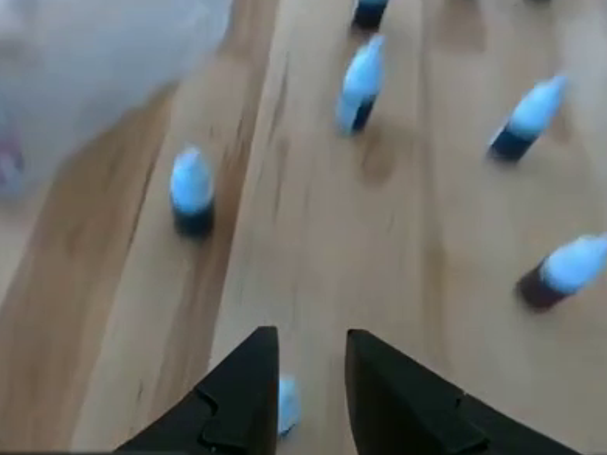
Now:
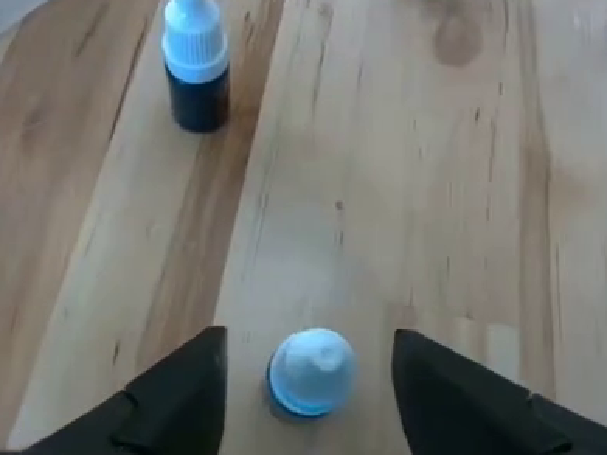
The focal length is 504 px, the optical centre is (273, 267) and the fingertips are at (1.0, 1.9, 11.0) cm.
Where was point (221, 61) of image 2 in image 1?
[209, 197]
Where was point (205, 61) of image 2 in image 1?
[199, 199]
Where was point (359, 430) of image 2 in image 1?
[312, 445]
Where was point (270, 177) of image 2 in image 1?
[245, 269]
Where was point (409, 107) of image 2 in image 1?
[343, 216]
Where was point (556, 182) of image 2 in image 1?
[448, 272]
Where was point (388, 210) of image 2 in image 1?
[329, 291]
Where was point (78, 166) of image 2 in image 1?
[107, 265]
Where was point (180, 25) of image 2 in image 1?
[184, 179]
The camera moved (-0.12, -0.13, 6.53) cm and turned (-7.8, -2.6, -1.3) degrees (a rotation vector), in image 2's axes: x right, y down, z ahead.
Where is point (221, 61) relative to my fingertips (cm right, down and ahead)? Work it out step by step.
Match in image 1: (209, 197)
Lens distortion: small
With the camera's turn undone = (209, 197) rotated by (7.8, 2.6, 1.3) degrees = (233, 125)
Disparity in y = 125 - 61 = 64 px
Pixels from centre = 125 - 267 = -142 px
Depth = (focal length * move down - pixels from centre * move ahead) / disparity = (504 * (-0.13) - (-142) * 6.53) / 64 = (-65.52 - (-927.26)) / 64 = 861.74 / 64 = 13.5 cm
Right of the camera = (x - centre x) * depth / focal length = (221 - 273) * 13.5 / 504 = -1.4 cm
Down from the camera = (y - centre y) * depth / focal length = (61 - 267) * 13.5 / 504 = -5.5 cm
From the fingertips = (right, down, depth) - fingertips = (-1.4, -5.5, 13.5) - (1.0, 1.9, 11.0) = (-2.4, -7.4, 2.5) cm
Would the fingertips close on that exact spot? no
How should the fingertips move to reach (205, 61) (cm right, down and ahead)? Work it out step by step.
Match in image 1: (199, 199)
Lens distortion: small
With the camera's turn undone = (199, 199) rotated by (7.8, 2.6, 1.3) degrees = (223, 127)
Disparity in y = 127 - 61 = 66 px
Pixels from centre = 127 - 267 = -140 px
Depth = (focal length * move down - pixels from centre * move ahead) / disparity = (504 * (-0.13) - (-140) * 6.53) / 66 = (-65.52 - (-914.2)) / 66 = 848.68 / 66 = 12.9 cm
Right of the camera = (x - centre x) * depth / focal length = (205 - 273) * 12.9 / 504 = -1.7 cm
Down from the camera = (y - centre y) * depth / focal length = (61 - 267) * 12.9 / 504 = -5.3 cm
From the fingertips = (right, down, depth) - fingertips = (-1.7, -5.3, 12.9) - (1.0, 1.9, 11.0) = (-2.7, -7.2, 1.9) cm
Would the fingertips close on that exact spot? no
